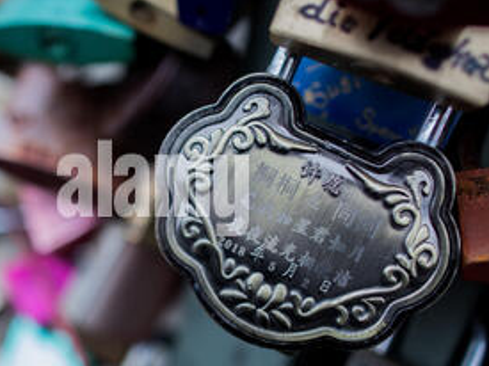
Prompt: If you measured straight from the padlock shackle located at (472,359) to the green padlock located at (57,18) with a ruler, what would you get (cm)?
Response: 13.4 cm

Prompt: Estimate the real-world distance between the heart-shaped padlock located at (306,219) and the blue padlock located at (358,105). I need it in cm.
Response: 3.5 cm

